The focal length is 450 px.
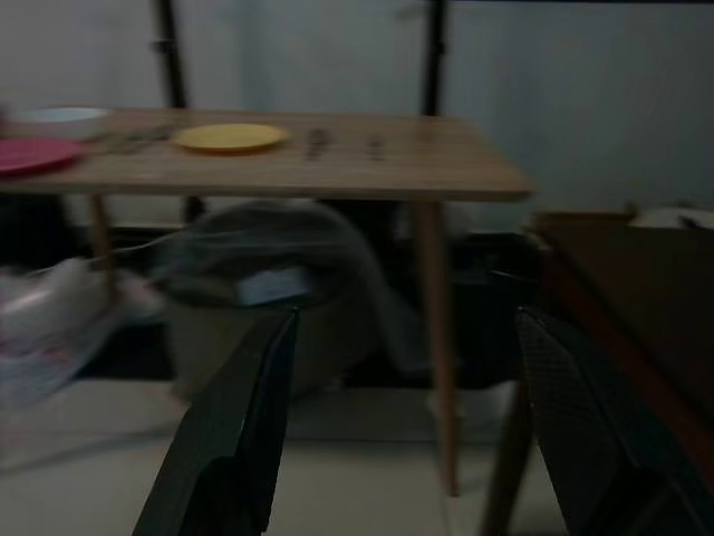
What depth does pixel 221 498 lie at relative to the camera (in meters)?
0.07

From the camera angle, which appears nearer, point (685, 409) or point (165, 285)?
point (685, 409)

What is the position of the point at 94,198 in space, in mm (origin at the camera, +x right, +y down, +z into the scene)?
(-669, -161, 1144)

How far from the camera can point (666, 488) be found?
0.204 ft

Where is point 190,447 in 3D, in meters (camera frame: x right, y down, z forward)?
(-0.025, 0.028, 0.067)

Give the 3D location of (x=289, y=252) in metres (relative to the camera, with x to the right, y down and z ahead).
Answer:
(-0.146, -0.018, 0.982)

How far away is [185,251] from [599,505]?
3.433 ft

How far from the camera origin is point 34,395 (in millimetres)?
1136

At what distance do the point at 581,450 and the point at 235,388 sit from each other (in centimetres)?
6.1

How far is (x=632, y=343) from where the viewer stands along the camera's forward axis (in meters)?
0.40

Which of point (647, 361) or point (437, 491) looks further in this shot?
point (437, 491)

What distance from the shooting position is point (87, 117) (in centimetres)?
83.0

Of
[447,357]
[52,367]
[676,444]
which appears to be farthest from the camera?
[52,367]

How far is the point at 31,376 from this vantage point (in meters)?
1.14

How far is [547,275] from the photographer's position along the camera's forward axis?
0.58m

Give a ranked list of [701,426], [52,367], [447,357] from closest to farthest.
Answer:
[701,426], [447,357], [52,367]

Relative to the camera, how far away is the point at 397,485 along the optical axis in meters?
0.94

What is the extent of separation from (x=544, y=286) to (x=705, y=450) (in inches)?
11.78

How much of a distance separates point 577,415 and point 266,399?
0.06m

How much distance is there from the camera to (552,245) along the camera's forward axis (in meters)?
0.56

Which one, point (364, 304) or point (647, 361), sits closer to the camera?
point (647, 361)

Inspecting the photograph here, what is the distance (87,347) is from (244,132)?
0.78m

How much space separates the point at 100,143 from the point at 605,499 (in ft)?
3.15
